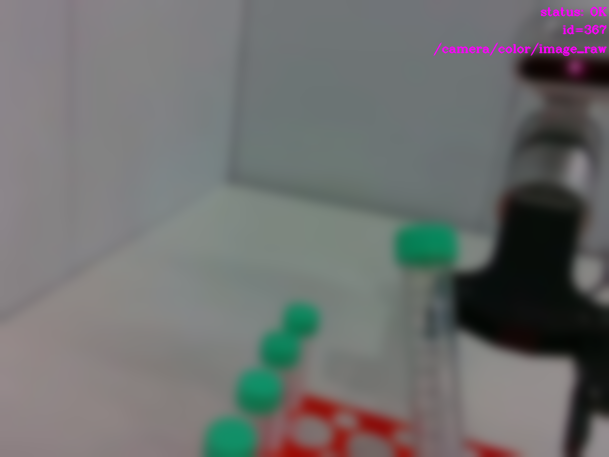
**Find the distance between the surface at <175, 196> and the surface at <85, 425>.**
392 mm.

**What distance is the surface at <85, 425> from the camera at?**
385 mm.

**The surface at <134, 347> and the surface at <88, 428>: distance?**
96 mm.

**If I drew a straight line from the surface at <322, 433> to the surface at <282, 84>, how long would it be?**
601 mm.

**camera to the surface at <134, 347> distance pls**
471 mm.

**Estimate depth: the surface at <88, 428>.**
382 mm.

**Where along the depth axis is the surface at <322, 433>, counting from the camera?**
336 mm.

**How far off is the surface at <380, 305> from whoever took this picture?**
595 mm.

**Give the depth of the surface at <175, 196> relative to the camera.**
737 mm.

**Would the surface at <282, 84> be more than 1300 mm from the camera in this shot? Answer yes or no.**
No.

